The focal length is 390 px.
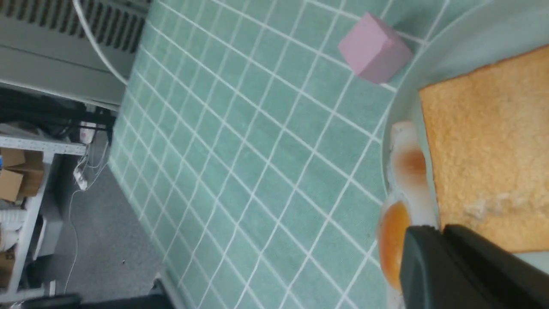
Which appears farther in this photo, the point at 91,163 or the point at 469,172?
the point at 91,163

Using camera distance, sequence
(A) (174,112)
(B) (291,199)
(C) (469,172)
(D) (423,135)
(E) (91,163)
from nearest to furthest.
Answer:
(C) (469,172) → (D) (423,135) → (B) (291,199) → (A) (174,112) → (E) (91,163)

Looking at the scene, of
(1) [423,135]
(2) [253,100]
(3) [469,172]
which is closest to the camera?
(3) [469,172]

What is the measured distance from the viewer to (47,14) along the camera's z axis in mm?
669

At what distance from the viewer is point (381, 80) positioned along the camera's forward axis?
30.9cm

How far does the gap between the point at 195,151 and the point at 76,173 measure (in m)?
2.386

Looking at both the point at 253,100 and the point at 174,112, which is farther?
the point at 174,112

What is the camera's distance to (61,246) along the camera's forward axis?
2.628 meters

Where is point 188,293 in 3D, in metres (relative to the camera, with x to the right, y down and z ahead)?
(-0.117, 0.164, 0.484)

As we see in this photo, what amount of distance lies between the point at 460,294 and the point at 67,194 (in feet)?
9.795

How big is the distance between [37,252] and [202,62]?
9.111 ft

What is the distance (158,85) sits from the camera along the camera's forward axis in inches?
24.02

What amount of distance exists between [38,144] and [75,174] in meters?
0.373

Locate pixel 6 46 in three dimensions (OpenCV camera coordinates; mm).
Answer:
(-466, -195, 656)

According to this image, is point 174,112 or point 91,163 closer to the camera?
point 174,112

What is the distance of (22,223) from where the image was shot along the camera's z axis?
2.331 metres

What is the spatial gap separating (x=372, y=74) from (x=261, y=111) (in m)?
0.154

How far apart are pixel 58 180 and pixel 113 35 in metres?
2.525

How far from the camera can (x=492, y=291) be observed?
0.274 feet

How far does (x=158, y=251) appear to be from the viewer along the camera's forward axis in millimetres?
551

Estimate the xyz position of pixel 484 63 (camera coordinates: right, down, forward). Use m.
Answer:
(0.133, -0.065, 0.258)

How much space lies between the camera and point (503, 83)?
0.233 meters

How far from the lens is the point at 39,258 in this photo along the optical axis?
2839 millimetres
